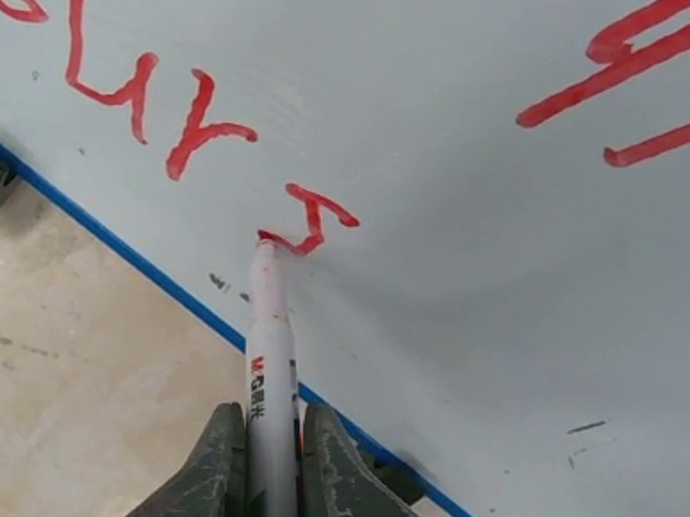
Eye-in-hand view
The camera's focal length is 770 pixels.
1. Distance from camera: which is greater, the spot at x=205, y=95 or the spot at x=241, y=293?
The spot at x=241, y=293.
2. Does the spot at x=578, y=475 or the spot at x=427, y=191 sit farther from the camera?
The spot at x=578, y=475.
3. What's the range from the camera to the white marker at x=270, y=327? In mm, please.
156 mm.
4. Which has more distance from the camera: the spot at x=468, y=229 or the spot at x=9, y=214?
The spot at x=9, y=214.
